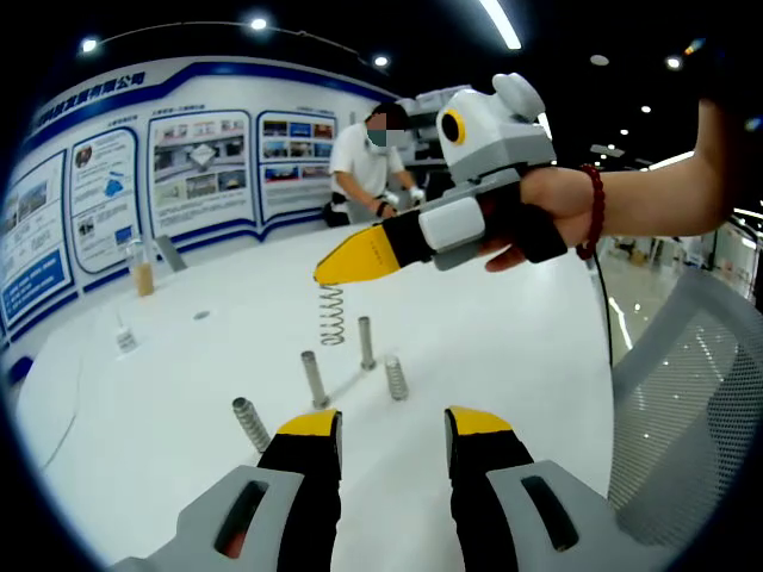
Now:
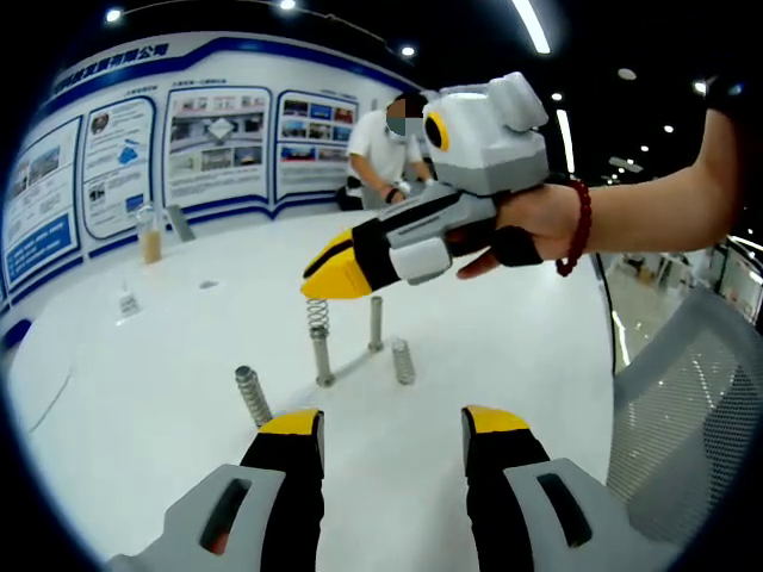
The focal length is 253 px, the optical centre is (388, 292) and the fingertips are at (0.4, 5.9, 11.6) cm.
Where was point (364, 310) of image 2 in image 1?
[353, 330]
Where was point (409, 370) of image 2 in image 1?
[401, 386]
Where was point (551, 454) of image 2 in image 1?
[534, 456]
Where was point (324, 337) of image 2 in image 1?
[315, 361]
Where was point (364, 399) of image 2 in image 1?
[361, 418]
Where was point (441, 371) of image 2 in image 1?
[435, 383]
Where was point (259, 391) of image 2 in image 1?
[257, 420]
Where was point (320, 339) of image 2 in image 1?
[310, 363]
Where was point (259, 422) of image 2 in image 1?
[260, 448]
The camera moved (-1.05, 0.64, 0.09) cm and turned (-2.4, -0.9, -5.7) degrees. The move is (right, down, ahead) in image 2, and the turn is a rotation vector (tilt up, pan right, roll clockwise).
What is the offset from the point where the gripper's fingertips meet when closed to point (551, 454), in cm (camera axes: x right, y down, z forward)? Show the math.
Same point in image 1: (534, 456)
Lens distortion: too large to triangulate
Estimated depth ≈ 13.5 cm
Right of the camera ≈ 12.7 cm
Down from the camera ≈ 12.6 cm
From the fingertips = (right, down, depth) - fingertips = (12.7, 12.6, 13.5) - (0.4, 5.9, 11.6) = (12.3, 6.7, 1.9) cm
If I closed now, would that point be between the fingertips? no
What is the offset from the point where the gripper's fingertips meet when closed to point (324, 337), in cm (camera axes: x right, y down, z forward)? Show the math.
Same point in image 1: (315, 361)
Lens distortion: too large to triangulate
Estimated depth ≈ 19.2 cm
Right of the camera ≈ -4.9 cm
Down from the camera ≈ 3.6 cm
From the fingertips = (right, down, depth) - fingertips = (-4.9, 3.6, 19.2) - (0.4, 5.9, 11.6) = (-5.3, -2.3, 7.6) cm
If I closed now, would that point be between the fingertips? no
